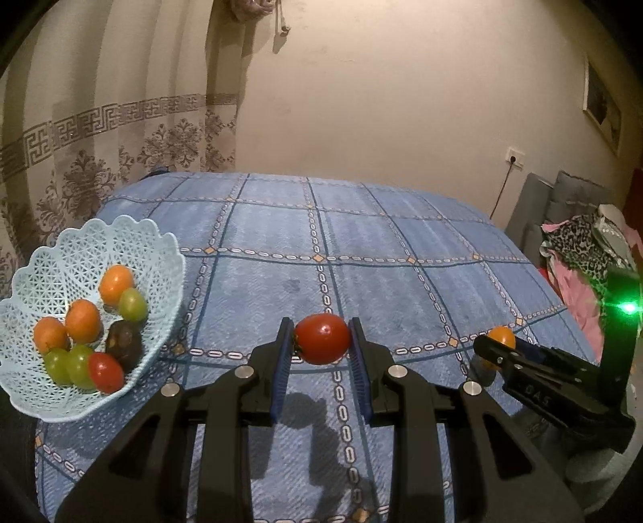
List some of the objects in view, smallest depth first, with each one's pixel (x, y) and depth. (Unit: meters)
dark brown fruit: [123, 341]; 0.128 m
green tomato: [133, 307]; 0.159 m

